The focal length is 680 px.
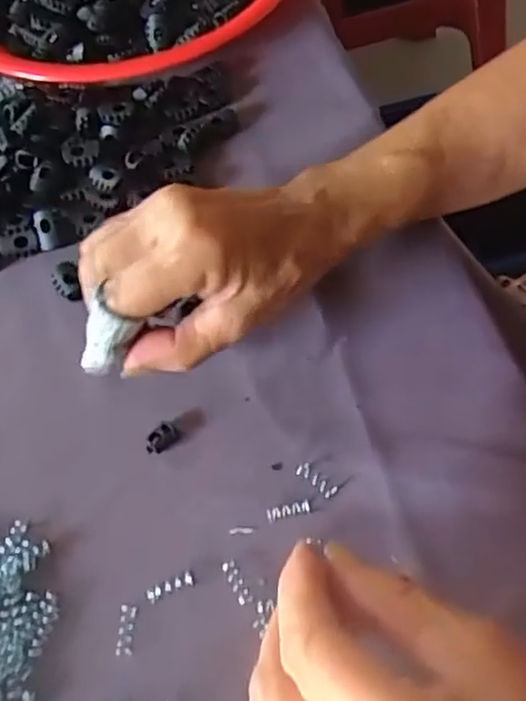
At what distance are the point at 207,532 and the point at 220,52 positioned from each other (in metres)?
0.297

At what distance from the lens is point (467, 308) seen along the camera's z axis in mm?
335

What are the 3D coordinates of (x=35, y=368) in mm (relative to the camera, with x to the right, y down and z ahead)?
(-113, 9, 344)

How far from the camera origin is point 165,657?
0.279 meters

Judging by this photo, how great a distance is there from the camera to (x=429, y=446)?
0.997 feet

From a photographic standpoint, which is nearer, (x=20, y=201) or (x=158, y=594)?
(x=158, y=594)

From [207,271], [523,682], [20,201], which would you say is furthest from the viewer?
[20,201]

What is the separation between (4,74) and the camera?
0.423 meters

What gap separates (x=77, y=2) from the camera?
0.439 metres

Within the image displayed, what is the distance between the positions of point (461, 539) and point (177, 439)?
0.131 meters

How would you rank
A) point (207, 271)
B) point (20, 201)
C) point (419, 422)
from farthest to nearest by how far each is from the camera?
point (20, 201) → point (419, 422) → point (207, 271)

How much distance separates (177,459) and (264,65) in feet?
0.866

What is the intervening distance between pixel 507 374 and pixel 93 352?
0.612 ft

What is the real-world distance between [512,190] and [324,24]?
0.629 ft

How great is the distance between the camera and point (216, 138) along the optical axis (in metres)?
0.401

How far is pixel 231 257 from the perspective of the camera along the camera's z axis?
10.50 inches

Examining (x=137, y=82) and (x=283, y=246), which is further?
(x=137, y=82)

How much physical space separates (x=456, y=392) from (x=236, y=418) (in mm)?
103

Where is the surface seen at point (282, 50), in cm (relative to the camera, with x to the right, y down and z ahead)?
(1.3, -19.8, 43.3)

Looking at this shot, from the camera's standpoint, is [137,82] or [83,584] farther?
[137,82]

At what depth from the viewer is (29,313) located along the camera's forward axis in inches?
14.04

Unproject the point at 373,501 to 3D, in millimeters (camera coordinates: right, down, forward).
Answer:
(47, 64, 296)

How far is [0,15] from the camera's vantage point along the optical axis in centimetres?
45.5
